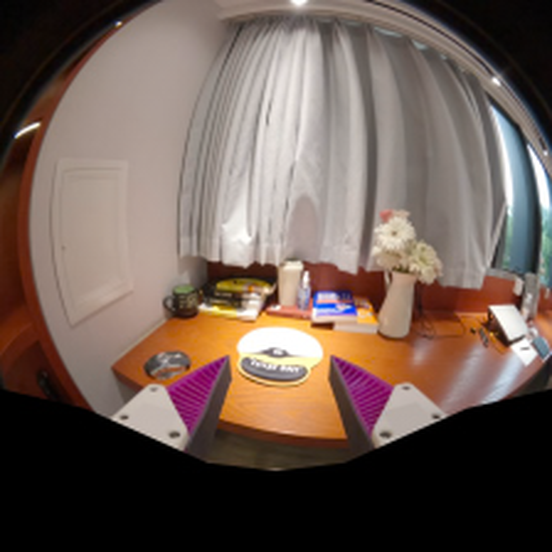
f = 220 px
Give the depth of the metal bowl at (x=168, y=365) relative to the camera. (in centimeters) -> about 43.4 centimeters
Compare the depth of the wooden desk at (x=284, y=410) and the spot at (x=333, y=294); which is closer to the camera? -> the wooden desk at (x=284, y=410)
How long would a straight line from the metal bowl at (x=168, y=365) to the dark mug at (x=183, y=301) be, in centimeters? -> about 27.3 centimeters
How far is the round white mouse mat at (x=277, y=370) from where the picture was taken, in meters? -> about 0.465 meters
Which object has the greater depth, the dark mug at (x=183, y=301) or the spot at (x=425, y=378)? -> the dark mug at (x=183, y=301)
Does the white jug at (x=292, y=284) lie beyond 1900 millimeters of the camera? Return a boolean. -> false
